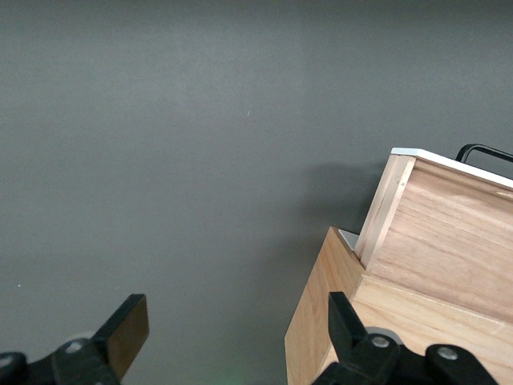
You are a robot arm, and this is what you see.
Query: For alignment with the black bar handle at 466,150, what lateral step should the arm take?
Result: Right 279 mm
Query: Up or down in my own frame, to aim at the black bar handle at 466,150?
Result: Up
Query: Distance the end effector must still advance to draw even with the black bar handle at 466,150?
Result: About 246 mm
